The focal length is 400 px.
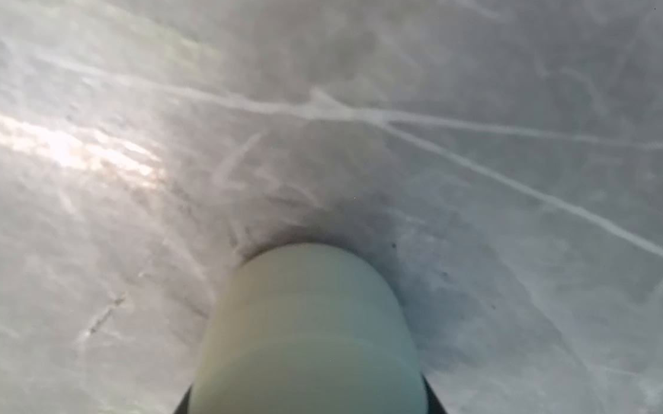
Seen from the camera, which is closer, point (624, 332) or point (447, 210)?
point (447, 210)

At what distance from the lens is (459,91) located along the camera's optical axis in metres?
0.067

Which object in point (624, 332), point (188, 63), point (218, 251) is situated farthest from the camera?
point (624, 332)

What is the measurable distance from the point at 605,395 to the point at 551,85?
0.309ft

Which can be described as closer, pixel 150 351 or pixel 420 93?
pixel 420 93

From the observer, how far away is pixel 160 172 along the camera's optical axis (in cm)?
7.0

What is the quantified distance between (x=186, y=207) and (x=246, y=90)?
2.5 cm

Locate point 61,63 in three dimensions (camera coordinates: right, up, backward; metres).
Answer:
(-0.042, 0.021, -0.058)

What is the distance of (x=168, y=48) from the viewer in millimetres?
58

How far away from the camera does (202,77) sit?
2.41 inches

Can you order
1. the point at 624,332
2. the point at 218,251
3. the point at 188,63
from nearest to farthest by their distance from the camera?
1. the point at 188,63
2. the point at 218,251
3. the point at 624,332

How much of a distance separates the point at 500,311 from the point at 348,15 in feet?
0.242

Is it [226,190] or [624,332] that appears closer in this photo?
[226,190]

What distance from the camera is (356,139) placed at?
70 mm

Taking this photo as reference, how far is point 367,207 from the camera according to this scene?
0.257 ft

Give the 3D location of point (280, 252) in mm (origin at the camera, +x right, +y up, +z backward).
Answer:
(-10, -8, -80)

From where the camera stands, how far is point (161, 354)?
95 millimetres

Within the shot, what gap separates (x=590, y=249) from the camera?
0.297ft

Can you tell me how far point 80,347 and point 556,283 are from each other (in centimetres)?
10.8

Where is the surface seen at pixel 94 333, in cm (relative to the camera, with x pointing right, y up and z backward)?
(-5.3, -2.6, -8.9)

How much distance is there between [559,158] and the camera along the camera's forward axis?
0.252 feet

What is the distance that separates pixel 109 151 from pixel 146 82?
0.014 meters

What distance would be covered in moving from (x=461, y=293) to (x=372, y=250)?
0.081 ft
